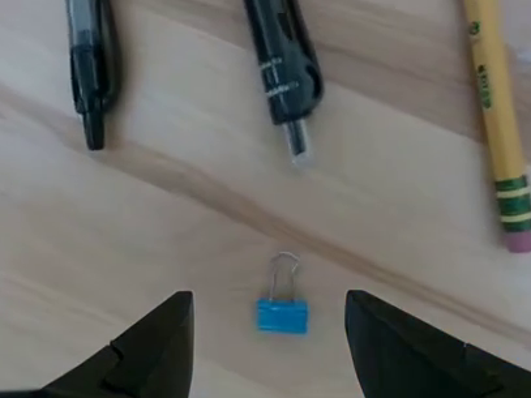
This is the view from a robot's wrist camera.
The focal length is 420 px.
Before approaching the yellow pencil, how far must I move horizontally and vertically to be lined up? Answer in a sentence.
5.6cm to the right and 5.7cm up should do it.
Before approaching the small blue binder clip, how far must I move horizontally and vertically to be lined up? Answer in a sentence.
0.5cm to the right and 1.1cm down should do it.
What forward advance puts the fingertips level with the small blue binder clip? Tell me briefly.
1.4cm from the fingertips.
